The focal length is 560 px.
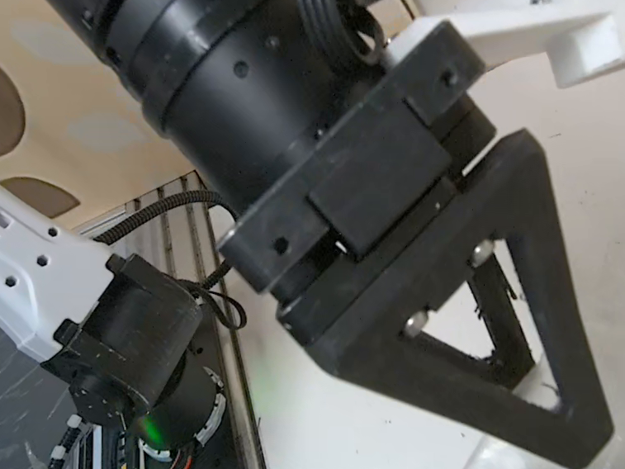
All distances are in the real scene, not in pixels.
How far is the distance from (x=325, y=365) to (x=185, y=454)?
1.172ft

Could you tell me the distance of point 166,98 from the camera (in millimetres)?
138

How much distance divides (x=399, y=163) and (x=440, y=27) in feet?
0.09

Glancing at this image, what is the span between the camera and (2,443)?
52.7cm

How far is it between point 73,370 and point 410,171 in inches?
12.56

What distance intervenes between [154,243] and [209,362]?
0.637 feet

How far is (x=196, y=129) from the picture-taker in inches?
5.51

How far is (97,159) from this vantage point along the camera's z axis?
0.68 metres

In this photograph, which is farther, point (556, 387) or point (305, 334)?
point (556, 387)

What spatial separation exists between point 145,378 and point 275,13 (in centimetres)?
28.5

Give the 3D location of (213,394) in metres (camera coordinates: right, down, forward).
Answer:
(-0.074, 0.114, 0.449)

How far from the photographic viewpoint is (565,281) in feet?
0.41

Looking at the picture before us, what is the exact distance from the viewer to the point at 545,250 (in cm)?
12.3

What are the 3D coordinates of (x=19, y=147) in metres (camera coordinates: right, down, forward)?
(-0.319, -0.093, 0.644)

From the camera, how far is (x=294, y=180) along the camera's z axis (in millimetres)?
110

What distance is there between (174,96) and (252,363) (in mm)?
371

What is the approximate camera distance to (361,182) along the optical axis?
0.11 m

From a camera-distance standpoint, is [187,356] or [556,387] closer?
[556,387]

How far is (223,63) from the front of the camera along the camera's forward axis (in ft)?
0.43

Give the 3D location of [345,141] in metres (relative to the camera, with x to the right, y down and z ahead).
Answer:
(0.007, -0.018, 0.110)

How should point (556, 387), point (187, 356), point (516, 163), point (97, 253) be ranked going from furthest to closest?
point (187, 356)
point (97, 253)
point (556, 387)
point (516, 163)

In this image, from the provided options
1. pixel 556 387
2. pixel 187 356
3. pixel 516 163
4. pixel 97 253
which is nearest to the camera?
pixel 516 163
